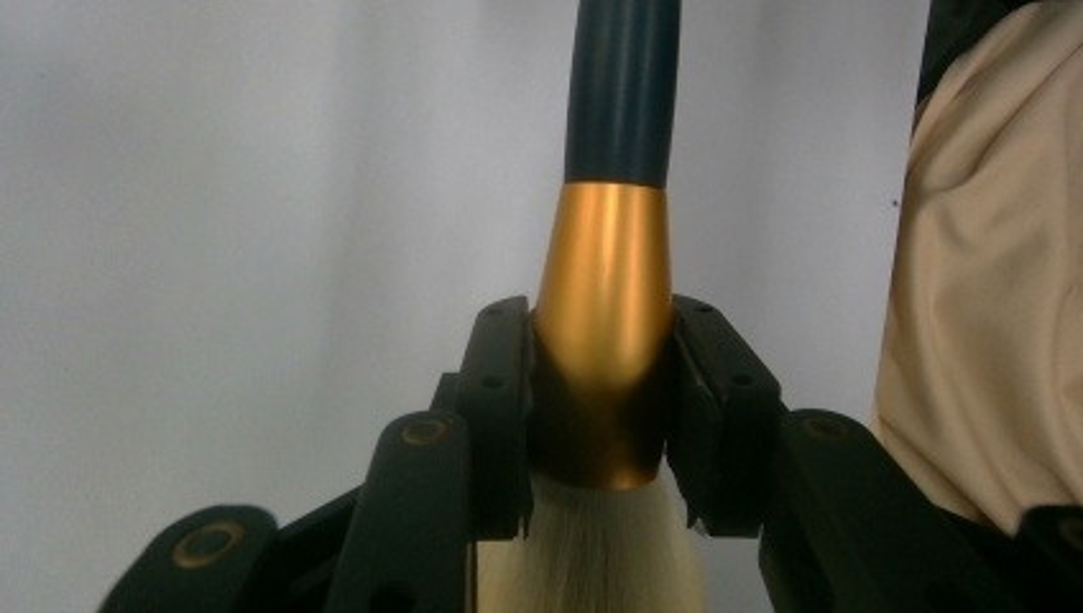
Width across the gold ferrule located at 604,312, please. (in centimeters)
~1.9 cm.
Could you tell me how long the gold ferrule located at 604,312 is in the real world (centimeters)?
~4.0 cm.
